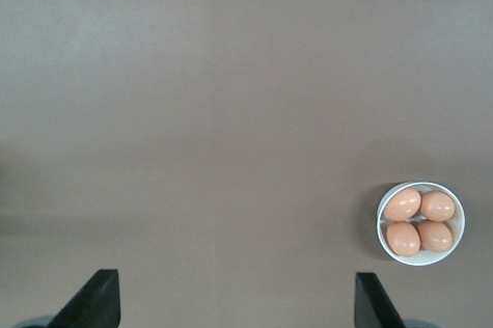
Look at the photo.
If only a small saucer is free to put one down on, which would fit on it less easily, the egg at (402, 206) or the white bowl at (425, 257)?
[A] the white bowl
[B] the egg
[A]
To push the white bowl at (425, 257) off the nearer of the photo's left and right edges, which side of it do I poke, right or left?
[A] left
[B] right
[A]
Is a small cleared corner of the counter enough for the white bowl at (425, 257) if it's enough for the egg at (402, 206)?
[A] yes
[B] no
[B]
